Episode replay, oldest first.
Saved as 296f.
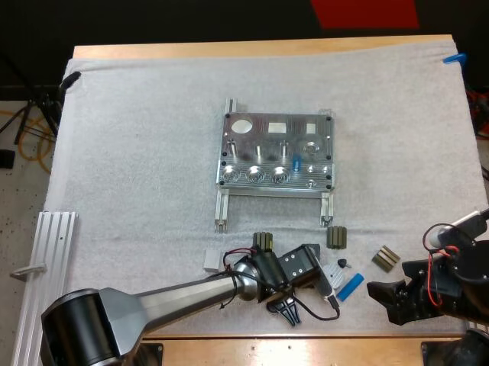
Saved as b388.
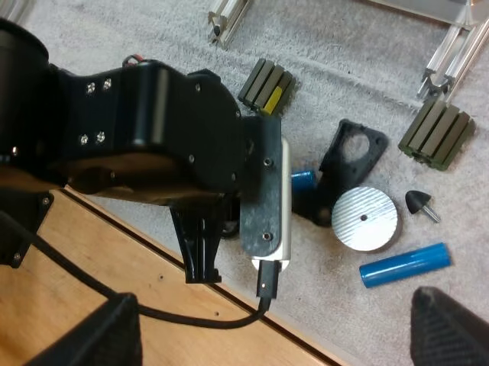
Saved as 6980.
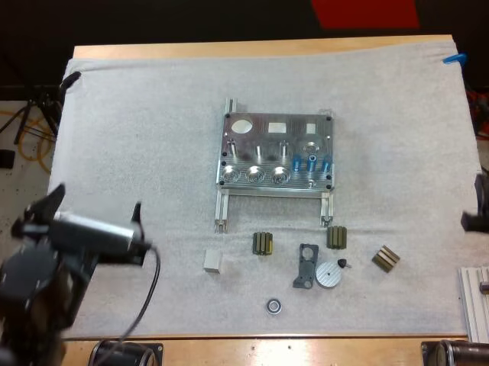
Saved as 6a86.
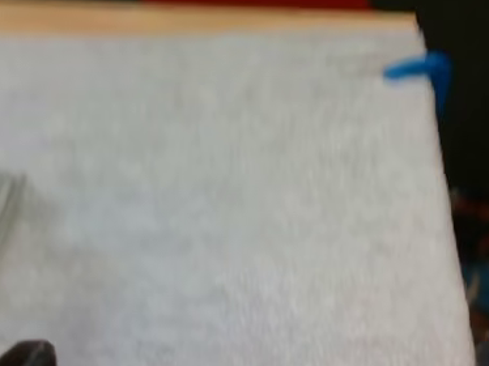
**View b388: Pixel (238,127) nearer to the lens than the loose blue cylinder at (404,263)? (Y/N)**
Y.

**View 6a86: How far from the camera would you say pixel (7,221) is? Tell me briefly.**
It's 0.56 m away.

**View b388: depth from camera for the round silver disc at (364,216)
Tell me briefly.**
Close to 0.36 m.

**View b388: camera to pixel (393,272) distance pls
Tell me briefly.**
I'd say 0.36 m.

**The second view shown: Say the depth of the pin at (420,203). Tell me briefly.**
0.36 m, roughly.

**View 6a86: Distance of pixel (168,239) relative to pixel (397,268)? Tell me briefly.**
About 0.16 m, straight-line.

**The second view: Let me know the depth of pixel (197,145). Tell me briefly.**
0.22 m or so.

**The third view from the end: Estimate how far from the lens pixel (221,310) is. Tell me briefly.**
0.42 m from the camera.

